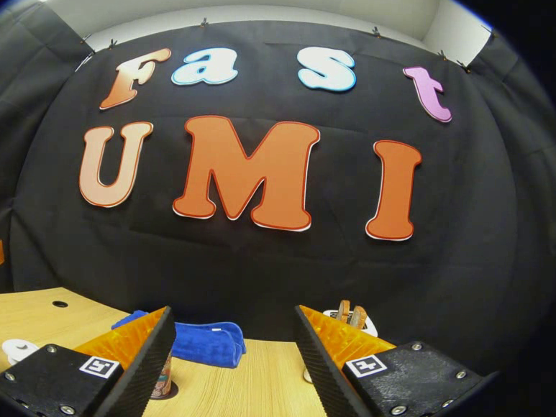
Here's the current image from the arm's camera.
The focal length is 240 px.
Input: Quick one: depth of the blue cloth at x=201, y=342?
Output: approx. 0.468m
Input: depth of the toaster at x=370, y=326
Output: approx. 0.378m
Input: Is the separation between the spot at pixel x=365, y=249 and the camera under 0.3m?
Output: no
